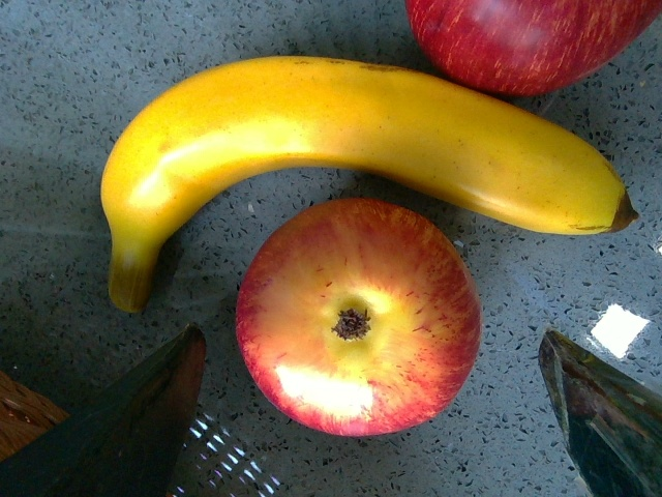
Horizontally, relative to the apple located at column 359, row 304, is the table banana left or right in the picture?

Left

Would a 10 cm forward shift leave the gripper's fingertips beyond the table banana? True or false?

True

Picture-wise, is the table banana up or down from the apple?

Up

